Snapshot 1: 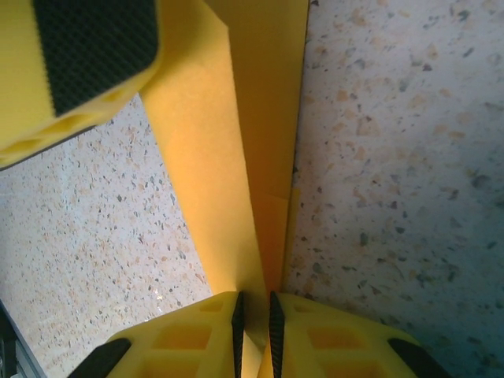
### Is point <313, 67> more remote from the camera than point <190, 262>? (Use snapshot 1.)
No

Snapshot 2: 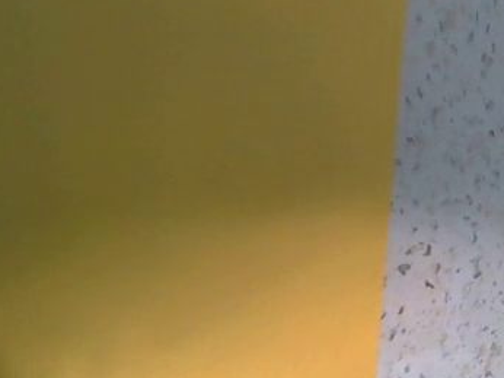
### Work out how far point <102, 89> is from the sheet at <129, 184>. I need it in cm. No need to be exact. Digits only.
2

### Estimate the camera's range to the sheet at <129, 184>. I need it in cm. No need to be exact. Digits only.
11

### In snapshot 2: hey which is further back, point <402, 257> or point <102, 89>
point <402, 257>

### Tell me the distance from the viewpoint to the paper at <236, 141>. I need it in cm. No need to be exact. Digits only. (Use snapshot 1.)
7

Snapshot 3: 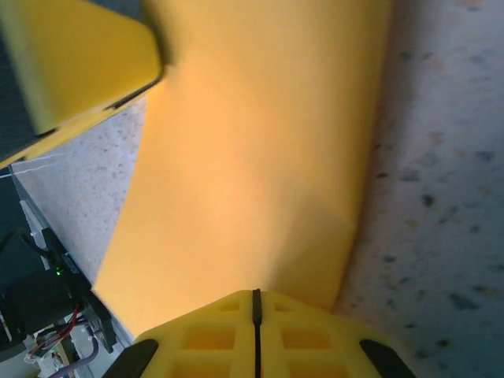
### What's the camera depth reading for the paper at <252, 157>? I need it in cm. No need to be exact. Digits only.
9

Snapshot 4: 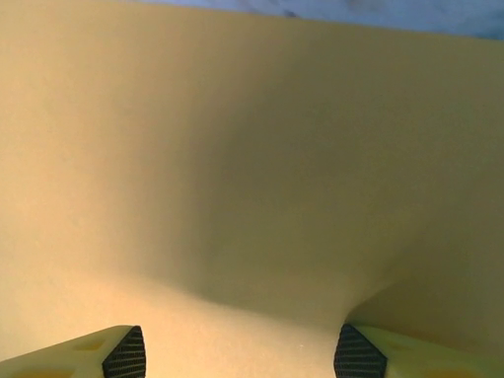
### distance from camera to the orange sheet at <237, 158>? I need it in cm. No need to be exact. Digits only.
9

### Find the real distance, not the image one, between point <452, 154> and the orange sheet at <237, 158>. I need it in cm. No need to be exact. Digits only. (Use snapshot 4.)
5

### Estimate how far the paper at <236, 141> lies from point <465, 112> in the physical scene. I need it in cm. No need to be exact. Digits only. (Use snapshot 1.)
5

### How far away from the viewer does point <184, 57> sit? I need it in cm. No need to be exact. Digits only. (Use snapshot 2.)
12

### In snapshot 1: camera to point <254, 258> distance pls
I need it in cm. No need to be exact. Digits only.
8

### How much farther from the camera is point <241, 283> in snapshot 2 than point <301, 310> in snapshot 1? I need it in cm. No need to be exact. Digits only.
5

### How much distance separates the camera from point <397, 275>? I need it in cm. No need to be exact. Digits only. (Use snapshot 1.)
7

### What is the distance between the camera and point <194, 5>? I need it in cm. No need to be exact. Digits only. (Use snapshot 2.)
12

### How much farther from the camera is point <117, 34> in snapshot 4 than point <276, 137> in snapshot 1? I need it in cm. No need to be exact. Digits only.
2

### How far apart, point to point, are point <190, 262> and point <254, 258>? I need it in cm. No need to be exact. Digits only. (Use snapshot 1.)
5

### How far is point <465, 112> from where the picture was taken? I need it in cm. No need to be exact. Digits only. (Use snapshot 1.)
6

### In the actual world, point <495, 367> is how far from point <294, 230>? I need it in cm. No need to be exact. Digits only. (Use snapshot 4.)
5

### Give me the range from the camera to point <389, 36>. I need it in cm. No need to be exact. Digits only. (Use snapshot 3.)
5

